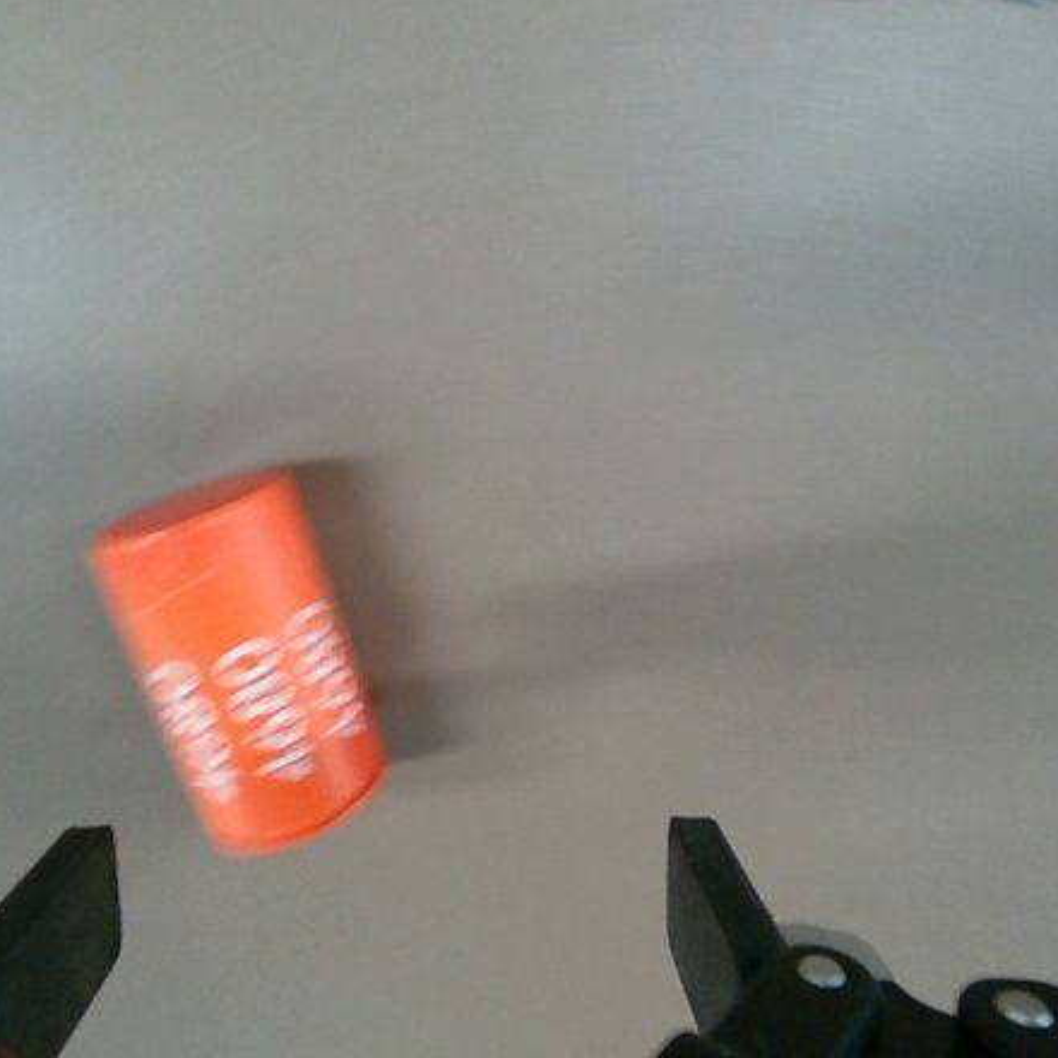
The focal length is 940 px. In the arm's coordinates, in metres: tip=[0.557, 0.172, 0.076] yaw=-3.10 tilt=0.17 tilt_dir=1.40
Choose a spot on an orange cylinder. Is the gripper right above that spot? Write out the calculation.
Orange cylinder: at (239, 662)
Where the gripper would land: (429, 643)
Error right in the image ≈ -0.038 m
Error up in the image ≈ 0.014 m, after correcting for the viewing angle (in raw pixels, the point is below the landing spot)
Image right, in the arm's axes = (cos(yaw), sin(yaw)) = (cos(-3.10), sin(-3.10)) = (-0.999, -0.042)
Image up, in the arm's axes = (-sin(yaw), cos(yaw)) = (0.042, -0.999)
Move = error right × image right + error up × image up = -0.038 × (-0.999, -0.042) + 0.014 × (0.042, -0.999) = (0.039, -0.012) m
Target = tip + move = (0.557, 0.172) + (0.039, -0.012) = (0.596, 0.160) m
Length of the move = √(0.039² + (-0.012)²) = 0.041 m
Lined up (within 0.02 m)? 0.041 ≥ 0.02, so no
